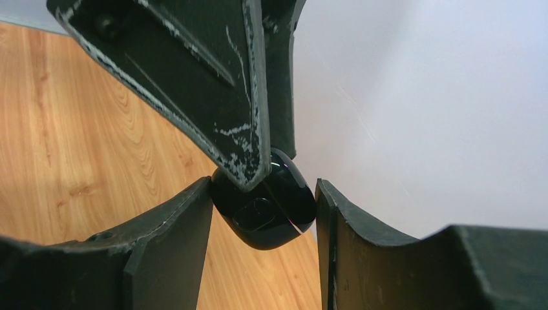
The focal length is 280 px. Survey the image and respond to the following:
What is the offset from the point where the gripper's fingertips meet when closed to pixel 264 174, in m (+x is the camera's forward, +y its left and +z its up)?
(-0.052, -0.004, 0.011)

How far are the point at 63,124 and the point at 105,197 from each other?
13.8 cm

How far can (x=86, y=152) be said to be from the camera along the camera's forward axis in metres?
0.43

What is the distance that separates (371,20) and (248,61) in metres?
0.52

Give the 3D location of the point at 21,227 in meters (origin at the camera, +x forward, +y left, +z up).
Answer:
(0.333, 0.304, -0.089)

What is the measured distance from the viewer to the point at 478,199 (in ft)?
1.35

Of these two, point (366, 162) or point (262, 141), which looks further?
point (366, 162)

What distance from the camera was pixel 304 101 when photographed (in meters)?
0.63

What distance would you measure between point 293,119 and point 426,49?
0.42 meters

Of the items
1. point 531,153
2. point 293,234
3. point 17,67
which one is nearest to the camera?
point 293,234

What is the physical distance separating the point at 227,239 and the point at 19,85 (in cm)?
40.8

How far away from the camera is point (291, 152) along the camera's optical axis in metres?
0.15

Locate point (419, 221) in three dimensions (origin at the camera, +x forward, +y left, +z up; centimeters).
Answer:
(46.9, -25.3, -11.6)

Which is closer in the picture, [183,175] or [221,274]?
[221,274]

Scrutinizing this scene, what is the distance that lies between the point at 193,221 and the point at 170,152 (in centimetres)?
43.8

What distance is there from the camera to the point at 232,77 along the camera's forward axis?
0.09 meters

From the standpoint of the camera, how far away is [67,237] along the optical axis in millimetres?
355

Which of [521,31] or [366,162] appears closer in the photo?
[521,31]

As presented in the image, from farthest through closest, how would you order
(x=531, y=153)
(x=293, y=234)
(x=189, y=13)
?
(x=531, y=153) → (x=293, y=234) → (x=189, y=13)

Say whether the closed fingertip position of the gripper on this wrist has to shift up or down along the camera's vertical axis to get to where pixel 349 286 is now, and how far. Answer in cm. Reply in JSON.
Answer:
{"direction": "down", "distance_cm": 1.9}

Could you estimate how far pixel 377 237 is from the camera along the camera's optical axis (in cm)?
7.0

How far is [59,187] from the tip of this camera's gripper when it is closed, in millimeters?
370

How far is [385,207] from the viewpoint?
0.51 metres

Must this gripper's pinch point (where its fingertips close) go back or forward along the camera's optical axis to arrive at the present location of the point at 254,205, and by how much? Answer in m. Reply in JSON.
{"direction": "back", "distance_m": 0.019}

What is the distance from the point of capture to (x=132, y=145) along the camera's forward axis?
0.48 m

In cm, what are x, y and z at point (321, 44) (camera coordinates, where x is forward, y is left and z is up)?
(59.9, -10.9, 23.6)

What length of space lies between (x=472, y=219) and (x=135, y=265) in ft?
1.62
